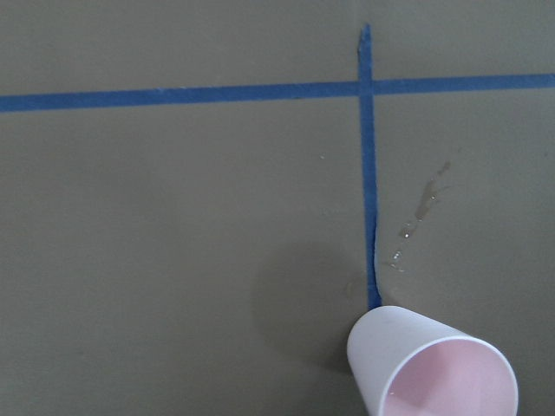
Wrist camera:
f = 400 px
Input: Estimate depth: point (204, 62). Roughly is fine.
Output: 258 millimeters.
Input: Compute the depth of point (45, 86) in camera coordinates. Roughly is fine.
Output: 245 millimeters.
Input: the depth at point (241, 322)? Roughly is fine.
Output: 272 millimeters.
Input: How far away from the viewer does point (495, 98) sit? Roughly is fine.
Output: 288 millimeters.
